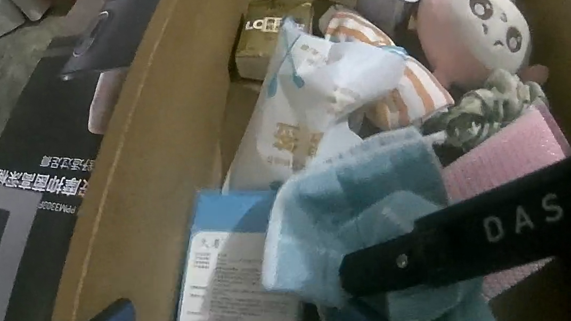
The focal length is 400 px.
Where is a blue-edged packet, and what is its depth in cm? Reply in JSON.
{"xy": [235, 306], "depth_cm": 22.3}
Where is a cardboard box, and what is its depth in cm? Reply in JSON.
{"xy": [149, 147], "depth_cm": 18.9}
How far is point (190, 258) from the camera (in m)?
0.239
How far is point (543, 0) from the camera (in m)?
0.225
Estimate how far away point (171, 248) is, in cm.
22.1
